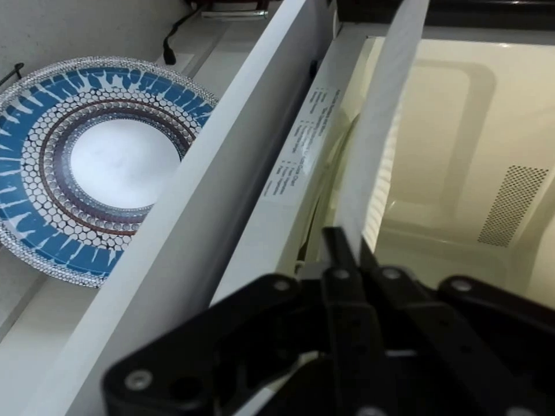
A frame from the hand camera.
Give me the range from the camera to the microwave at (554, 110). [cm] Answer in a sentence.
The distance between the camera and the microwave at (554, 110) comes out to 38.2 centimeters.
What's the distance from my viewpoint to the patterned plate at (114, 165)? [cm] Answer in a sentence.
The patterned plate at (114, 165) appears at a camera distance of 66.4 centimeters.
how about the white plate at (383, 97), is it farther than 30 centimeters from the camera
No
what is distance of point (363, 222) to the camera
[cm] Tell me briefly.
The camera sees point (363, 222) at a depth of 15.9 centimeters.
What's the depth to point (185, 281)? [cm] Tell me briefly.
Measured from the camera, point (185, 281) is 23.6 centimeters away.
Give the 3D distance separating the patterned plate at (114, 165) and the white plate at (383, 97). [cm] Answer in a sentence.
As the crow flies, the patterned plate at (114, 165) to the white plate at (383, 97) is 57.6 centimeters.
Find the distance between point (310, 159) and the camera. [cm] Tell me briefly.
The camera sees point (310, 159) at a depth of 30.1 centimeters.
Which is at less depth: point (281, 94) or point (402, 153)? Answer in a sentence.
Looking at point (281, 94) and point (402, 153), the camera sits closer to point (281, 94).
